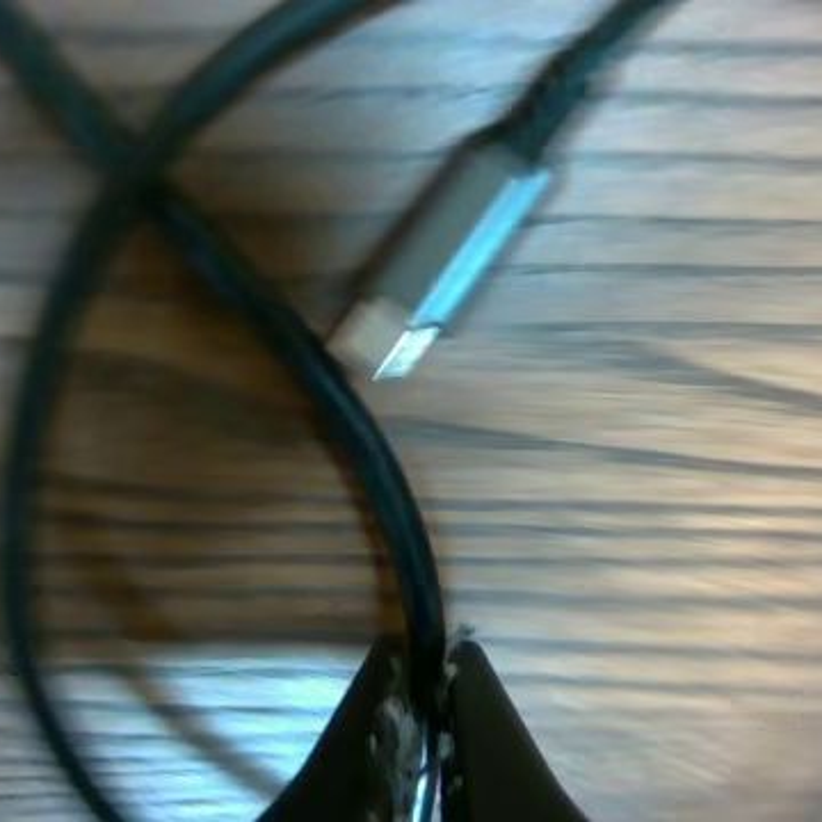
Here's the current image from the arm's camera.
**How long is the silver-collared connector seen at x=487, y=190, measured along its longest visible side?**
3.2 cm.

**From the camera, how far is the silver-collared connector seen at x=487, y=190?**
8.7 cm.

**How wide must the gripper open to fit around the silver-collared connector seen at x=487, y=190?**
1.2 cm.

